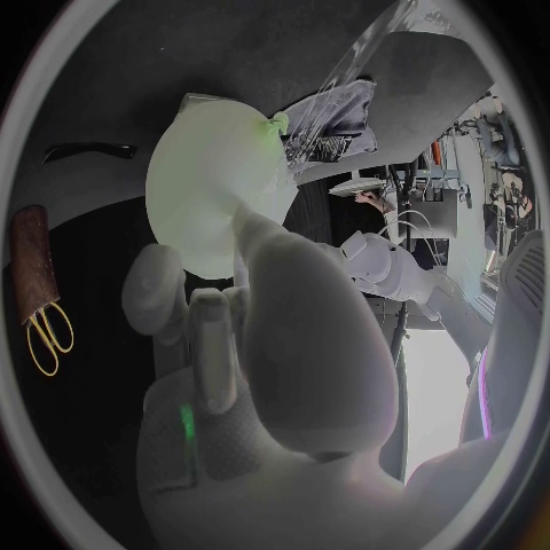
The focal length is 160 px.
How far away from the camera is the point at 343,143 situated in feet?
0.741

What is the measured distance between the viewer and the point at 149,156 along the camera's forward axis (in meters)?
0.147

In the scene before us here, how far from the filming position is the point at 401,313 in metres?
0.520

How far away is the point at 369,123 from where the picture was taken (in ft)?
0.643

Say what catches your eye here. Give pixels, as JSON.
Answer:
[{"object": "balloon", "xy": [215, 189]}]

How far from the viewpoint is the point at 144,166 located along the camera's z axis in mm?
159

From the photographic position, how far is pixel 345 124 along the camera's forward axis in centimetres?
19.4
